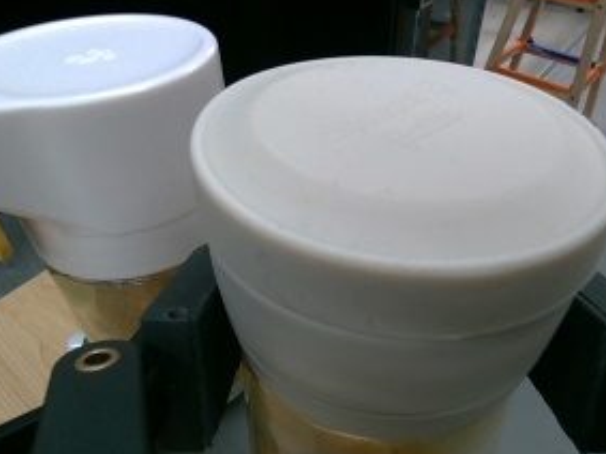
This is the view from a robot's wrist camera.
Estimate the distance that separates the spot at pixel 519,142 and the spot at pixel 549,362. (in inches) 1.7 inches
At which pixel can you see an upright white-capped jar, and how far away, in inches? It may not be in the frame, in which case answer unknown. 388,225, 2.1 inches
Guess how far the spot at pixel 369,382 is from the lens. (in inches) 2.4 inches
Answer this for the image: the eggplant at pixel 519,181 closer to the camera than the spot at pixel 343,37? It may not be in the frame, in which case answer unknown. unknown
